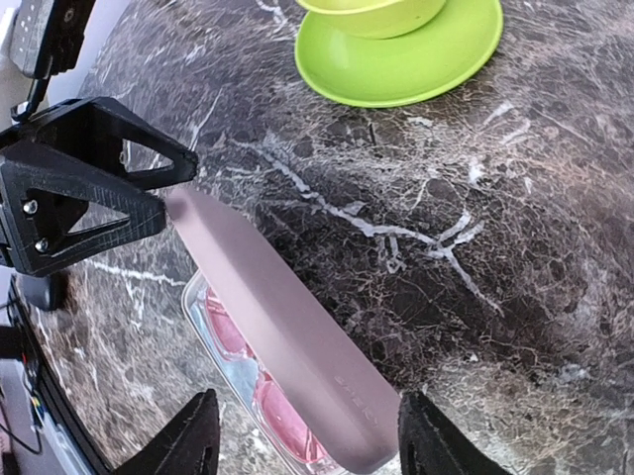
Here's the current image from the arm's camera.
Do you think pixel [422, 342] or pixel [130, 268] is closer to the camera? pixel [422, 342]
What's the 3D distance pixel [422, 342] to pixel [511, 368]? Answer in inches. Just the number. 2.0
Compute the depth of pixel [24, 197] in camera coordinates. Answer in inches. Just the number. 4.3
